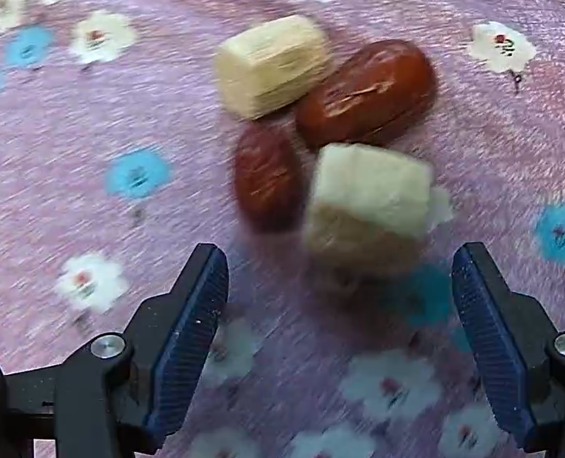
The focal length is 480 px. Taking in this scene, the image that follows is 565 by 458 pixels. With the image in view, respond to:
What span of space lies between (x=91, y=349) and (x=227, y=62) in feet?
0.313

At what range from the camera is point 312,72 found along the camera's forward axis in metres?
0.140

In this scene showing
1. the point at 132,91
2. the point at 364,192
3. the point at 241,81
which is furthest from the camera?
the point at 132,91

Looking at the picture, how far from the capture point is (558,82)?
0.506ft

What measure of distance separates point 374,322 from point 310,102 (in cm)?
6.7

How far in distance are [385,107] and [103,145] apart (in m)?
0.093

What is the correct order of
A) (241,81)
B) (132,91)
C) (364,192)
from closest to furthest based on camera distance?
(364,192)
(241,81)
(132,91)

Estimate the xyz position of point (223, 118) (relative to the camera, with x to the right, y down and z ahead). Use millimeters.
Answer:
(-20, -36, 156)

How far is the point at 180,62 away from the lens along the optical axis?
163 millimetres

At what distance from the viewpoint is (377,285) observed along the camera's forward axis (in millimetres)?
138

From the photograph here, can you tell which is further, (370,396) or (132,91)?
(132,91)

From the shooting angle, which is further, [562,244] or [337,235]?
[562,244]

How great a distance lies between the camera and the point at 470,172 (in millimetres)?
148

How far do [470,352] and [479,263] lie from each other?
0.134 ft

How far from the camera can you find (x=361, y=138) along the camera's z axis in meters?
0.138

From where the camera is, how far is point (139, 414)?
7.5cm

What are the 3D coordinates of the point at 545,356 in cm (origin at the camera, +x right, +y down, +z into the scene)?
(4.6, 2.5, 7.4)

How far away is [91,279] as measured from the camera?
0.137 meters

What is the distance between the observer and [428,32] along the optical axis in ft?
0.539

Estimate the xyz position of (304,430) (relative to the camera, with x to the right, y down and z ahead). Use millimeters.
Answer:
(5, 56, 124)

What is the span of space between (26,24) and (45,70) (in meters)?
0.030

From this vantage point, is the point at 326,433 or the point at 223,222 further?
the point at 223,222

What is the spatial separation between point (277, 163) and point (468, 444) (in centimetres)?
9.9
